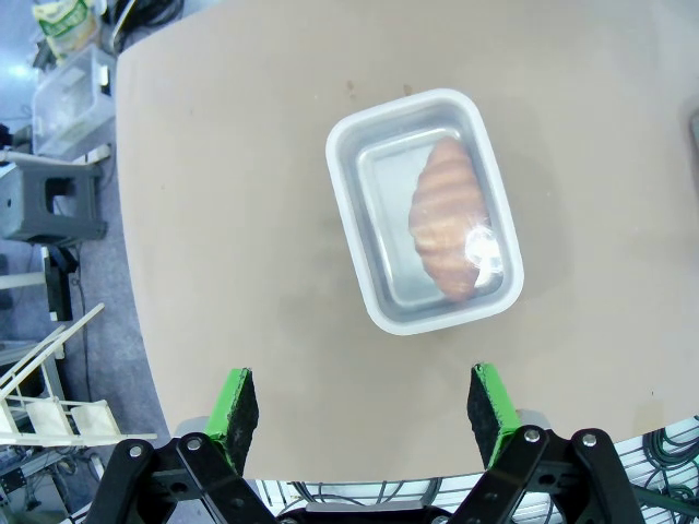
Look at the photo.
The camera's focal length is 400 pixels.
comparing the croissant at (448, 207) and the container at (379, 147), the one that's actually smaller is the croissant.
To get to the spot where the croissant at (448, 207) is, the container at (379, 147) should go, by the camera's axes, 2.1 inches to the right, 2.6 inches down and 1.8 inches back.
